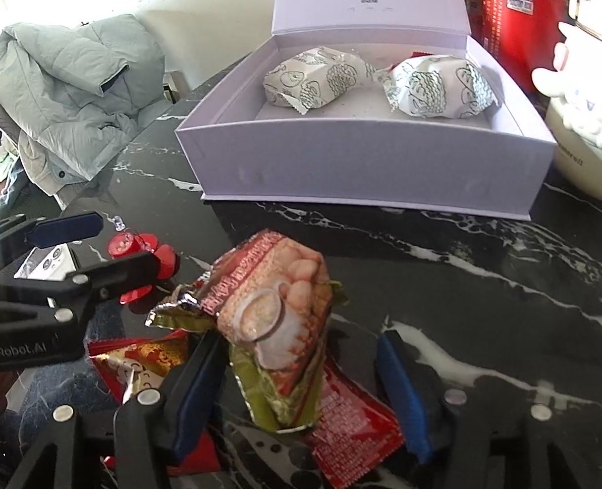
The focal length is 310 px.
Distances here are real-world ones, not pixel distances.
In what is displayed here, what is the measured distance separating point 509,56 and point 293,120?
0.30 metres

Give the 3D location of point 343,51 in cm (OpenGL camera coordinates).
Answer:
(4.8, 21.9, -29.9)

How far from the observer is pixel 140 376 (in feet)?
0.36

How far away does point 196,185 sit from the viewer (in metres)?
0.23

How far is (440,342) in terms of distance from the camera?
12.8 cm

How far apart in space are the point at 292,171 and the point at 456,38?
0.26 meters

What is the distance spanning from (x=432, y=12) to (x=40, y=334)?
16.00 inches

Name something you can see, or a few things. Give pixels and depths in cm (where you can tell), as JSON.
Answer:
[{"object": "green-and-red snack packet", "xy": [276, 329], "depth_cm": 9.2}, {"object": "red sachet", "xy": [352, 430], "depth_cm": 10.5}, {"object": "red canister", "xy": [518, 11]}]

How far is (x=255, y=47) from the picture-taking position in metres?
0.64

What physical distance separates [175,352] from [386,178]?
0.472ft

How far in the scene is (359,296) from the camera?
5.94 inches

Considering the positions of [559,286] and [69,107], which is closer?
[559,286]

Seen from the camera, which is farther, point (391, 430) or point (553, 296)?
point (553, 296)

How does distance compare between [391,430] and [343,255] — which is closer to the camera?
[391,430]

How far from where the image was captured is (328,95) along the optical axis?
251mm

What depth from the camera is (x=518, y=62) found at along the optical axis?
0.790 ft

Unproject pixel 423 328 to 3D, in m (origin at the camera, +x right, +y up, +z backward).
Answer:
(0.058, -0.039, -0.134)

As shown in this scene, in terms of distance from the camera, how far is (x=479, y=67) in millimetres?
230
